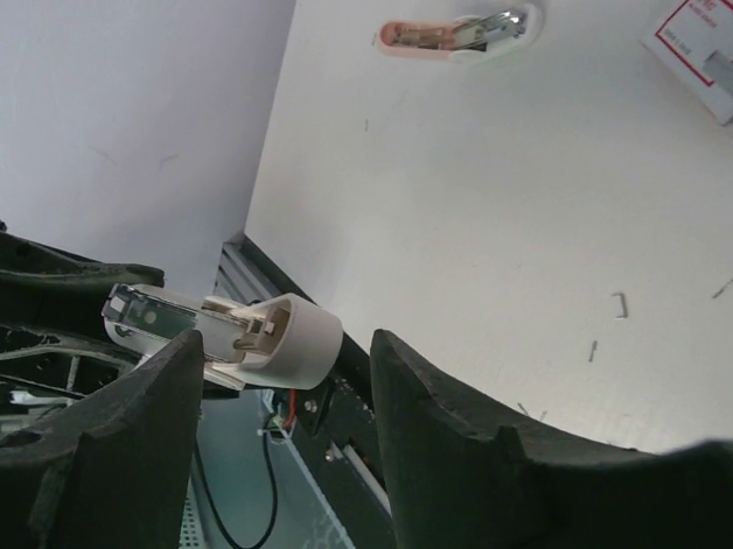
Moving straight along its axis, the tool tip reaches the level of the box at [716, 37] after 5.8 inches.
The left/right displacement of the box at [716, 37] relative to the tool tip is 7.7 inches to the right.
